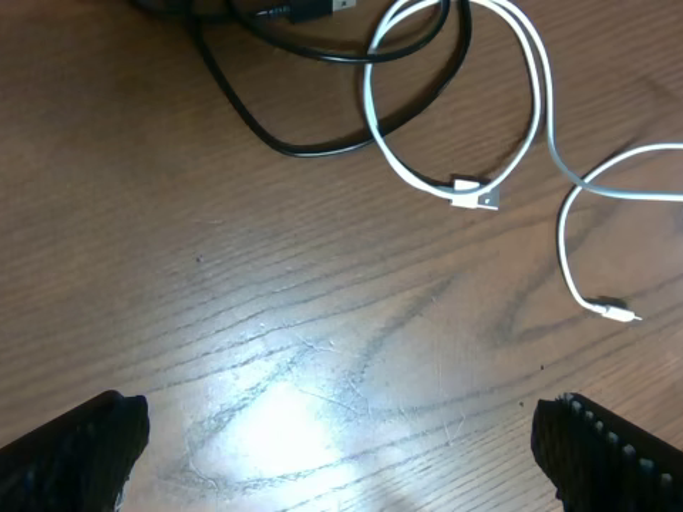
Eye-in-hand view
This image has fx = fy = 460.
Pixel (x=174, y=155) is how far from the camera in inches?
approx. 8.4 inches
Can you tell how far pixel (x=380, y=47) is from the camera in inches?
approx. 8.9 inches
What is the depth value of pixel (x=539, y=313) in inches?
approx. 10.7 inches
